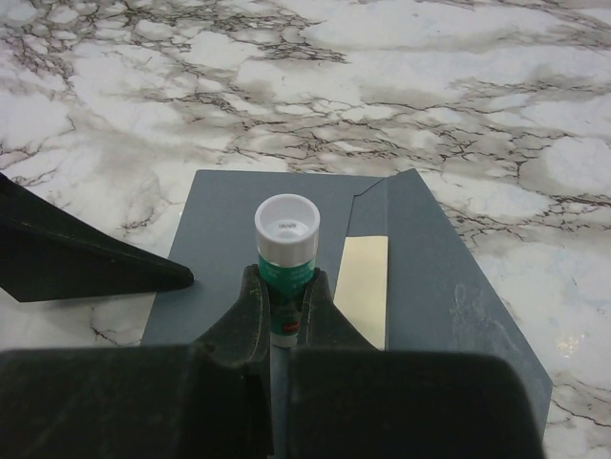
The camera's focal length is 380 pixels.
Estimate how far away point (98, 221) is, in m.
0.207
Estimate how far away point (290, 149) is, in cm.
22.7
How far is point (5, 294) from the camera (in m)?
0.185
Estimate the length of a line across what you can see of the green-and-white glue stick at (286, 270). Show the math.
True size ~ 1.7 cm
Edges: (260, 270), (313, 270)
Size in pixels = 313 - 260 = 53 px
